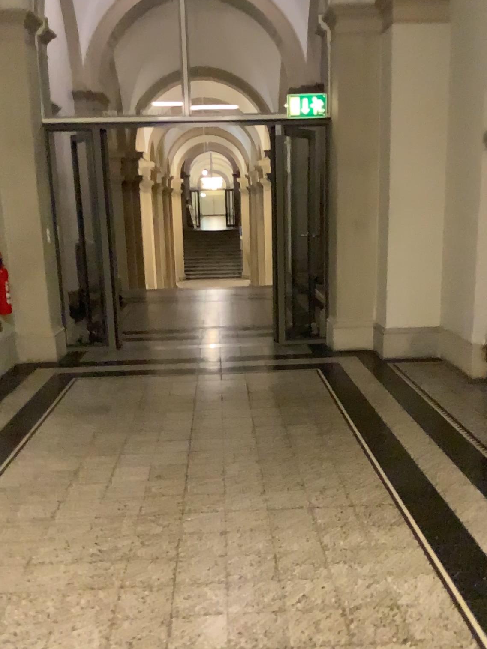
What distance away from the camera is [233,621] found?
2.32 metres

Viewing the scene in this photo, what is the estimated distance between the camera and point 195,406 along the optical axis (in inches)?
187

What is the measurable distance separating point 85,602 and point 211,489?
105 centimetres

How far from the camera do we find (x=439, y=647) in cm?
216

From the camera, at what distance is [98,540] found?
2.90m

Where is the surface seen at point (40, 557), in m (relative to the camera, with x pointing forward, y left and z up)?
(2.77, 0.83, -0.96)

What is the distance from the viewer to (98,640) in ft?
7.32

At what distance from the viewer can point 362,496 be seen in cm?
328

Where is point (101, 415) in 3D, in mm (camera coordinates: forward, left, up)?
(4596, 956, -618)

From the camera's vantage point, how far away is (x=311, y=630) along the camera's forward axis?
2.26m

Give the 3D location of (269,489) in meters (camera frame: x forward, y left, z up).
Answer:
(3.38, -0.13, -0.83)

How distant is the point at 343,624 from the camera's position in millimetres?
2284

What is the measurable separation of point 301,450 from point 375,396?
4.02ft

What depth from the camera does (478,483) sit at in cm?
339
